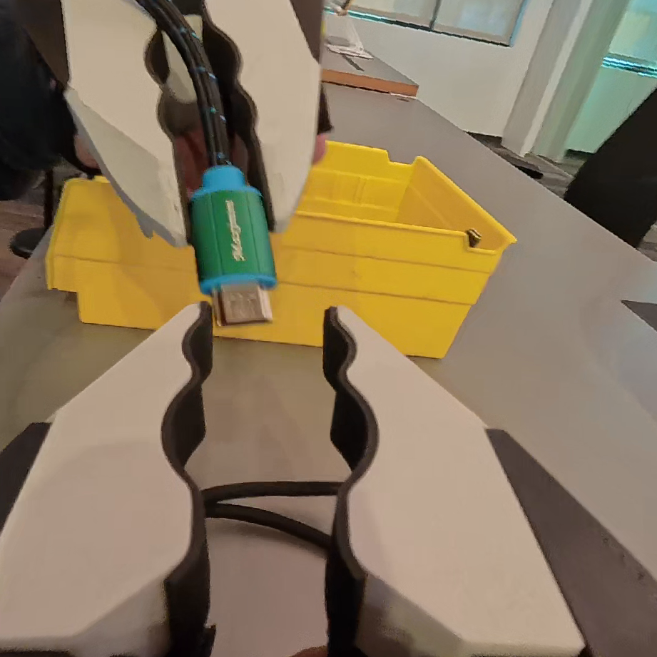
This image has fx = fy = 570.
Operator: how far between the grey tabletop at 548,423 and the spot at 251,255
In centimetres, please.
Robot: Close to 32.3 cm.
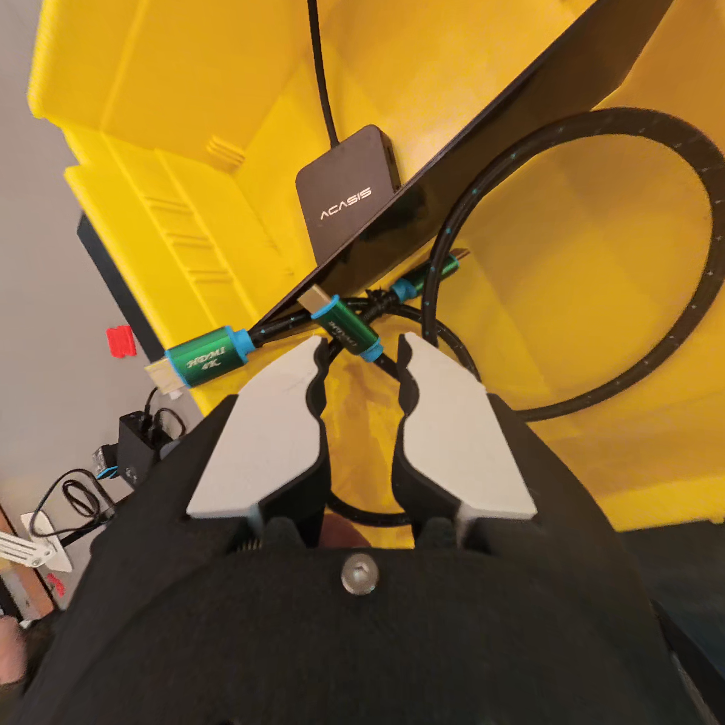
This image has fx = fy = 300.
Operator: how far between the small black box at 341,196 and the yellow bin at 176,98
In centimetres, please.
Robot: Close to 10.1 cm.
